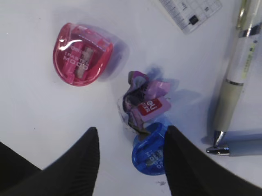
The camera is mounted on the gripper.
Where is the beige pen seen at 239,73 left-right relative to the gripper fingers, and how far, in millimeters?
76 millimeters to the right, more or less.
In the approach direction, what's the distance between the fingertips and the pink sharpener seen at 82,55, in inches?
Approx. 1.4 inches.
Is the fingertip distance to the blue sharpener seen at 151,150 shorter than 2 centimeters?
No
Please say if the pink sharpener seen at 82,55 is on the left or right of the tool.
Should be left.
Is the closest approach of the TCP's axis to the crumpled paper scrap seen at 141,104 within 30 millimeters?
Yes
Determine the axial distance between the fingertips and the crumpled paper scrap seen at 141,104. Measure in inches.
Estimated 0.8 inches.
